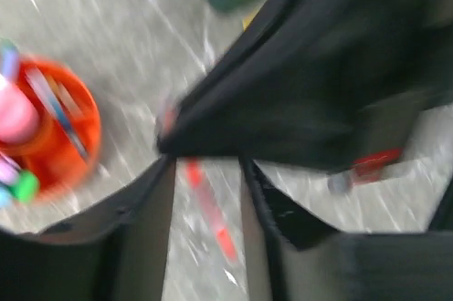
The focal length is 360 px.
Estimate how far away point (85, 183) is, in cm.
44.2
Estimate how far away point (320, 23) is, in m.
0.109
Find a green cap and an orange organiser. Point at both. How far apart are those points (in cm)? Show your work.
Green cap: pixel (26, 188), depth ~ 31.8 cm
Orange organiser: pixel (47, 155), depth ~ 38.5 cm
Difference across the image ~ 2.7 cm
Depth difference = 38.5 - 31.8 = 6.7 cm
Distance = sqrt(difference across the image**2 + depth difference**2) = sqrt(2.7**2 + 6.7**2) = 7.2 cm
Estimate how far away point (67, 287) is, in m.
0.053
